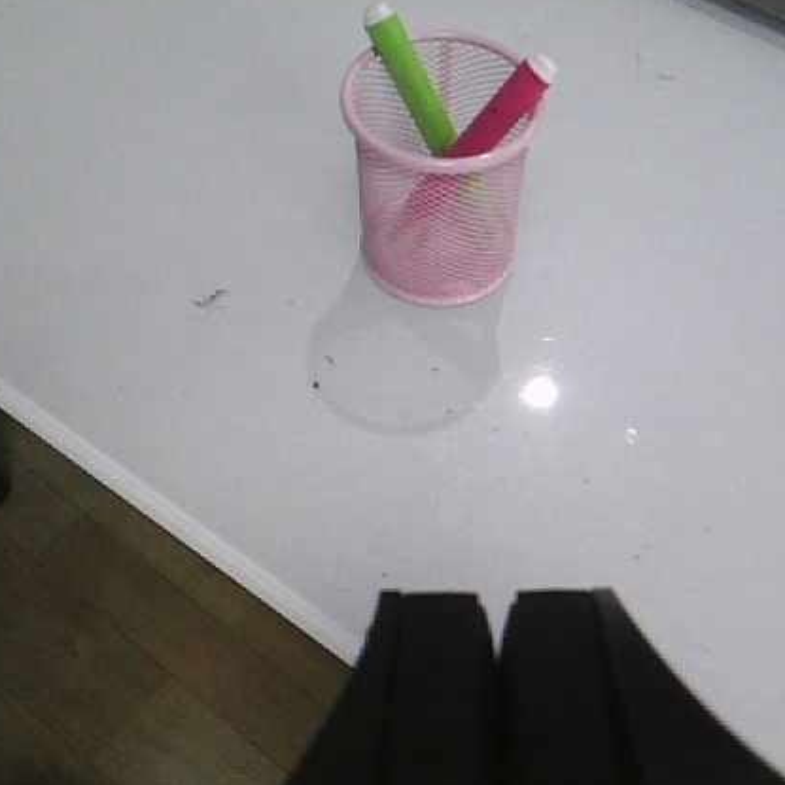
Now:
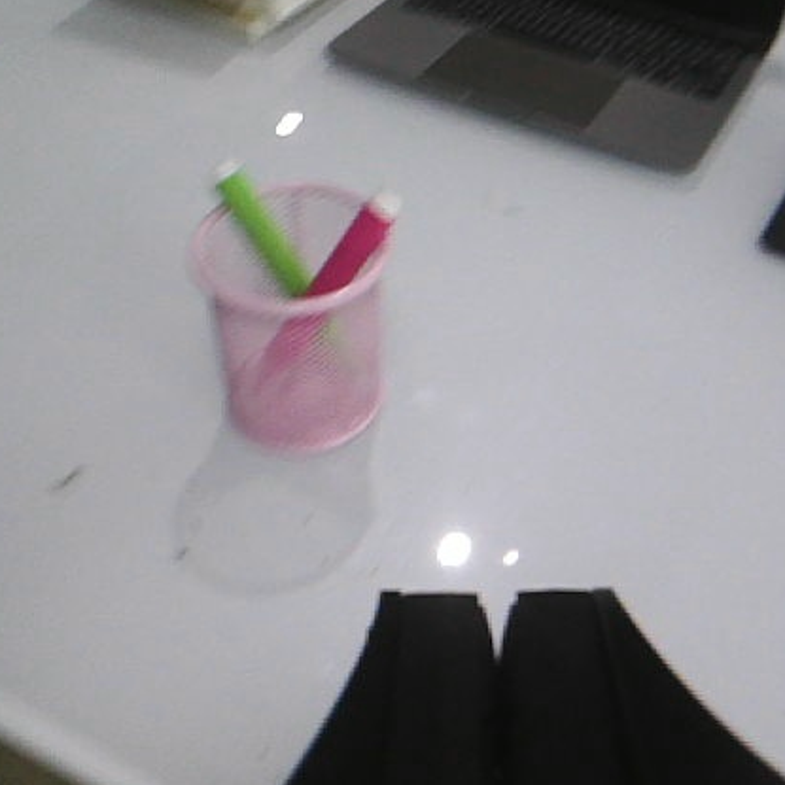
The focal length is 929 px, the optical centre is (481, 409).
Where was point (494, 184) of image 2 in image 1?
[651, 45]
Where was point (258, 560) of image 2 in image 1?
[384, 403]
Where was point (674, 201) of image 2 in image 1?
out of view
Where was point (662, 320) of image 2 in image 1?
out of view
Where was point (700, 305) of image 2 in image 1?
out of view
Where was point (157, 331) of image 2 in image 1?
[302, 164]
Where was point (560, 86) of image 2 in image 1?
out of view
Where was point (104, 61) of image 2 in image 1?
out of view
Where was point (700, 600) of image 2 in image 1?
out of view
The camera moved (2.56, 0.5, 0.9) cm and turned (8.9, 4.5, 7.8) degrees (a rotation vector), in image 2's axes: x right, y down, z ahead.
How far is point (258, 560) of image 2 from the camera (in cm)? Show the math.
Same point in image 1: (384, 403)
Lens distortion: small
With the camera's turn undone = (384, 403) rotated by (-8.9, -4.5, -7.8) degrees = (318, 567)
Disparity in x = 318 - 258 = 60 px
Pixels from centre = 318 - 481 = -163 px
Depth = (focal length × move right - pixels from centre × move ahead) / disparity = (929 × 2.56 - (-163) × 0.9) / 60 = (2378.24 - (-146.7)) / 60 = 2524.94 / 60 = 42.1 cm
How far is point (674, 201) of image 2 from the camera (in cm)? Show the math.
Same point in image 1: out of view, so can't triangulate
Depth by eye ≈ 63.5 cm
